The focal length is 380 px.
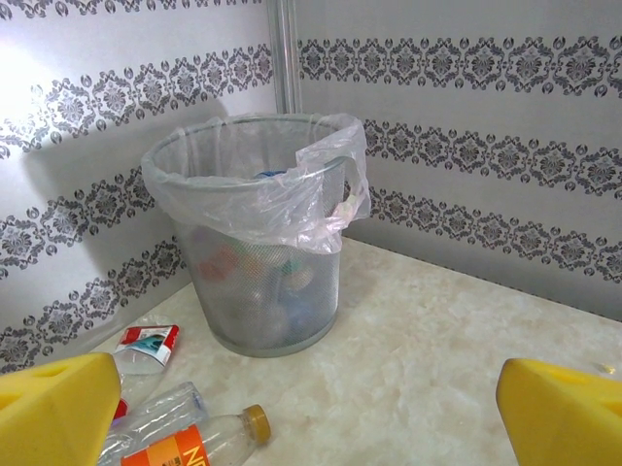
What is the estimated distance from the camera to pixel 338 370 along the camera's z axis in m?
0.52

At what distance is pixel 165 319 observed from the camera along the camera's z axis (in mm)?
626

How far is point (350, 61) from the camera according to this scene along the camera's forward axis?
668 millimetres

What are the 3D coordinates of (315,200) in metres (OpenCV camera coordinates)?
(0.011, -0.038, 0.407)

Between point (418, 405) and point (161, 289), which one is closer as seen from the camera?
point (418, 405)

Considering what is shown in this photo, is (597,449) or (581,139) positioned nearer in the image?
(597,449)

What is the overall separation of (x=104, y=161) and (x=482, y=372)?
586 millimetres

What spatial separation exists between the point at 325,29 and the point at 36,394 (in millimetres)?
721

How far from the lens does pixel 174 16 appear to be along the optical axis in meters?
0.55

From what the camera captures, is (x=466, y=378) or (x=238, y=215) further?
(x=466, y=378)

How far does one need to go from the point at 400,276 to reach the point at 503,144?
27.2cm

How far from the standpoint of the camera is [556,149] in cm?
54.4

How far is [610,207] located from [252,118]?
1.768ft

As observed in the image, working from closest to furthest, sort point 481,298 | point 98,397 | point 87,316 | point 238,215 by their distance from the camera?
point 98,397
point 238,215
point 87,316
point 481,298

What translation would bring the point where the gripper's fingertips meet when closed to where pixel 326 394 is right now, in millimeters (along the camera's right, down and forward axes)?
(27, 169, 395)

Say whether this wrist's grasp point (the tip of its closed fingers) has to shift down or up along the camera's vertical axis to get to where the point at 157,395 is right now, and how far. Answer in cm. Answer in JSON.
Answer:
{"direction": "down", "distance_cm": 15.7}

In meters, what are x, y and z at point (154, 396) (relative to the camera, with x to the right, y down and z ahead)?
(-0.198, 0.212, 0.500)

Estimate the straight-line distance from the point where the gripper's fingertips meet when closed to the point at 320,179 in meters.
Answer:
0.32

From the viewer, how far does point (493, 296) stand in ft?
2.04

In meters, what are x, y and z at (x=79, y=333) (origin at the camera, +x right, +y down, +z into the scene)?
(-0.332, 0.144, 0.559)

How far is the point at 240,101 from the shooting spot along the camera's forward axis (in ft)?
2.26

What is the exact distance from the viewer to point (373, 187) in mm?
763

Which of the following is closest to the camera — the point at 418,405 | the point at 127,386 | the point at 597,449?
the point at 597,449

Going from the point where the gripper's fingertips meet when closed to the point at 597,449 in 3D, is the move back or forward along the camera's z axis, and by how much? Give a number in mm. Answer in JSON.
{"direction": "back", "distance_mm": 30}

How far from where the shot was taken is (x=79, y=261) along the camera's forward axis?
53.3 centimetres

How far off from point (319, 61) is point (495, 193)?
39.0cm

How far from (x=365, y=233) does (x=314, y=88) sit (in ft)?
1.03
